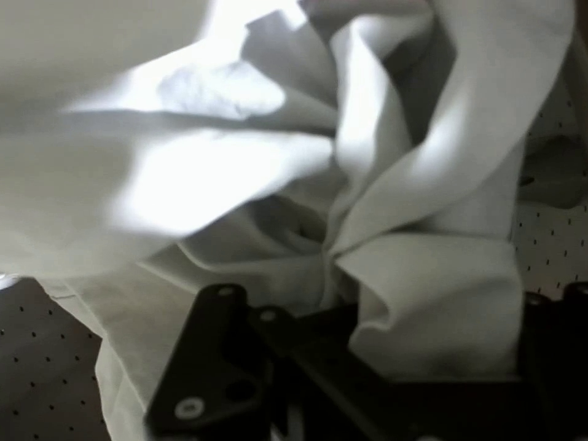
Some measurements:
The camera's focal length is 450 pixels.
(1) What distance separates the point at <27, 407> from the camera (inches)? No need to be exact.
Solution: 15 inches
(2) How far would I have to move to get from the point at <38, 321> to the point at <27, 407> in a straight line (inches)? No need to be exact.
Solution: 3 inches
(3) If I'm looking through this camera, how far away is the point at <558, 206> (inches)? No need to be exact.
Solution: 15 inches
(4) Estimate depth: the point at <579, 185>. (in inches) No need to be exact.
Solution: 14 inches
